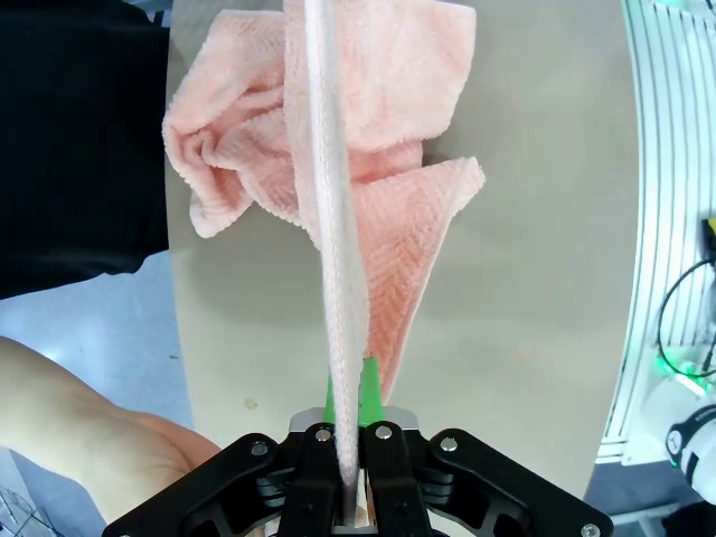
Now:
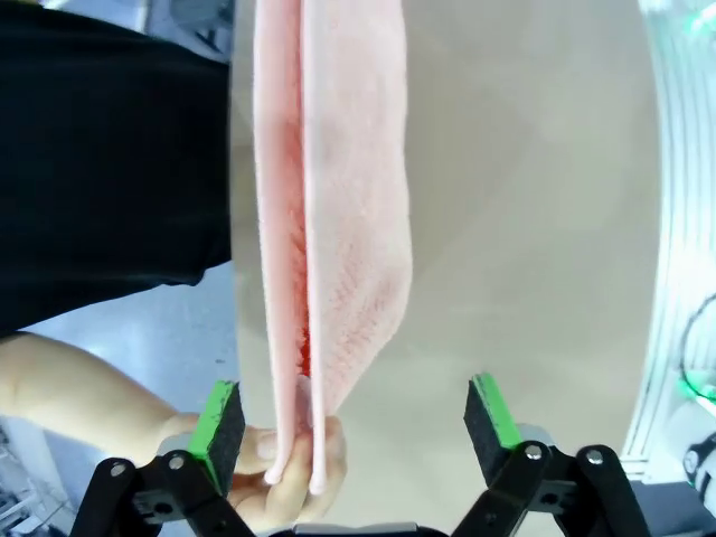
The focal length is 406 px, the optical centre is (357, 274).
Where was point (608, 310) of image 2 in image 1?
[585, 288]
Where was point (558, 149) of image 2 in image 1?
[528, 115]
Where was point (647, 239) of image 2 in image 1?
[624, 212]
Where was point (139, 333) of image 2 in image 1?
[91, 333]
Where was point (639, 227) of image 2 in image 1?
[616, 199]
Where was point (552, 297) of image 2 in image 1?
[524, 275]
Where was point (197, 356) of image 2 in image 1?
[151, 353]
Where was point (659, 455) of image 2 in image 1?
[638, 436]
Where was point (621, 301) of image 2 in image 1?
[599, 278]
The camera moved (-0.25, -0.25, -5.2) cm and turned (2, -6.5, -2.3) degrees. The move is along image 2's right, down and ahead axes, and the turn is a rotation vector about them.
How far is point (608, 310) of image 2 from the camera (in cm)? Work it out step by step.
Same point in image 1: (585, 288)
Lens distortion: too large to triangulate
Depth by eye ≈ 45.2 cm
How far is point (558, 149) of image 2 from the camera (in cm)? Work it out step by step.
Same point in image 1: (528, 115)
Lens distortion: too large to triangulate
Depth by eye ≈ 44.1 cm
